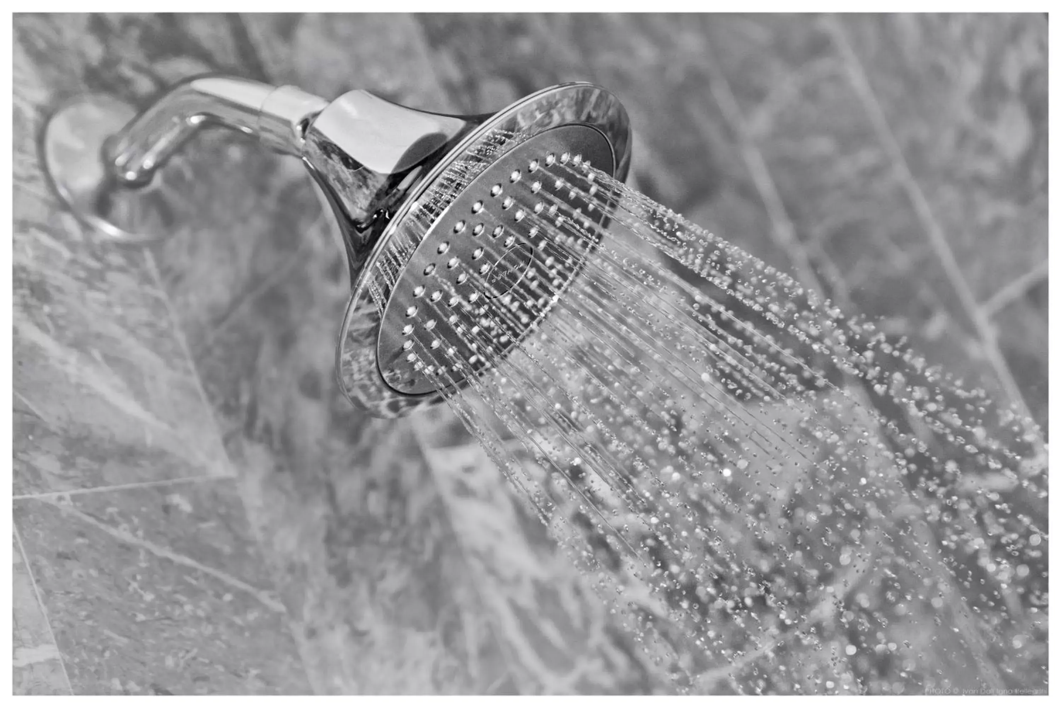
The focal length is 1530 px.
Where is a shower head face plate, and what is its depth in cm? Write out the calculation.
Location: (480, 250)
Endpoints: (355, 405), (604, 90)
Apparent size = √((604 − 355)² + (405 − 90)²) = 402 px
Real size ≈ 14.5 cm
Depth = focal length × real size / apparent size = 1530 × 14.5 / 402 = 55.2 cm
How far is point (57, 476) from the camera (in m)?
0.650
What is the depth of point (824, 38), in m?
0.666
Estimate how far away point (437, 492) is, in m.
0.813
